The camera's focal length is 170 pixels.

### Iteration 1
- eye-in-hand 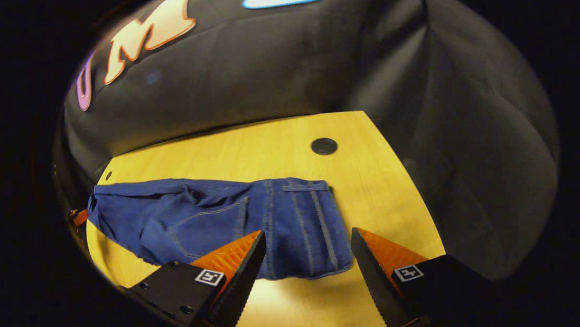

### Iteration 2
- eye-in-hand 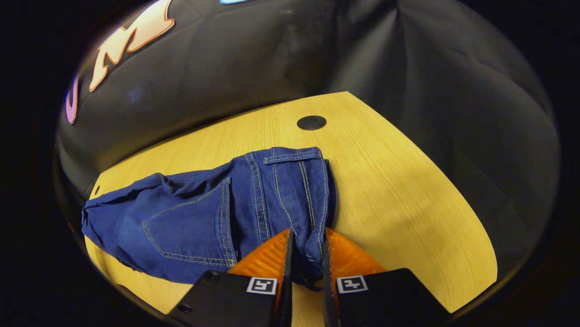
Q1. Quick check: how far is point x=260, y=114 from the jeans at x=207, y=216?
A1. 29.1 cm.

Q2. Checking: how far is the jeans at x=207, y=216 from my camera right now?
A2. 15.4 cm.

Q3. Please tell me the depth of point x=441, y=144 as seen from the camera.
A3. 36.0 cm.

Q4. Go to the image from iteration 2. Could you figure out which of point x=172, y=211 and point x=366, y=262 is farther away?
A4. Point x=172, y=211.

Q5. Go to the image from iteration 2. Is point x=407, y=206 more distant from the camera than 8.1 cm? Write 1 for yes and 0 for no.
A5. 1

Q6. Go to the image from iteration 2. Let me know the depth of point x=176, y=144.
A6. 36.1 cm.

